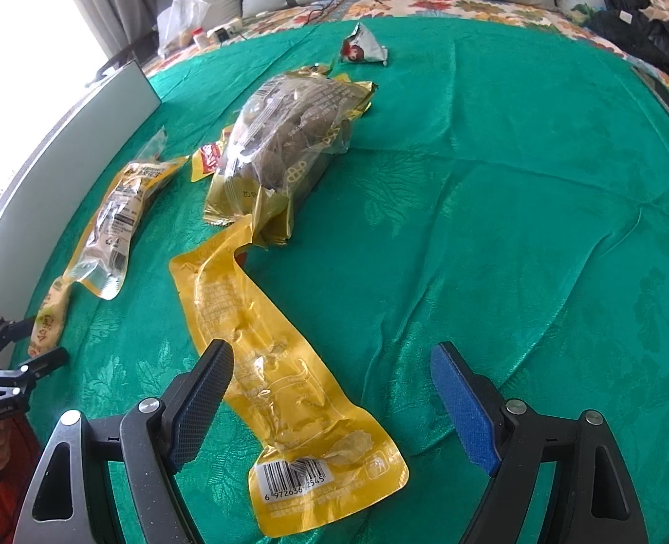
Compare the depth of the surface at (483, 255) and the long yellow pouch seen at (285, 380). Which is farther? the surface at (483, 255)
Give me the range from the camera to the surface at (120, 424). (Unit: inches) about 2.4 inches
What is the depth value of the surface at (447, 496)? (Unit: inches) about 3.7 inches
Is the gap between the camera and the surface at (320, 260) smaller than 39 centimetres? yes
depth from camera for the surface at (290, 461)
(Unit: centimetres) about 10.1 centimetres
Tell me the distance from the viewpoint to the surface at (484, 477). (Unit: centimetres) about 9.4 centimetres
